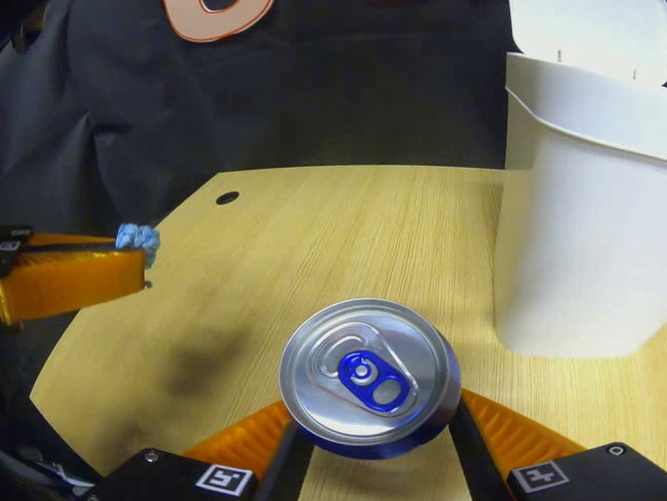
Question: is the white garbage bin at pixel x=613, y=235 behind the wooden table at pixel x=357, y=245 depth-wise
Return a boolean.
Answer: false

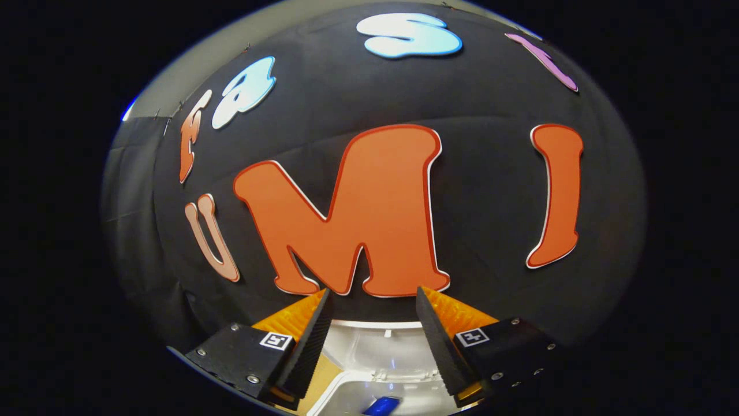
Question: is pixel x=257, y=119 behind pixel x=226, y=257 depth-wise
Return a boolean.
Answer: false

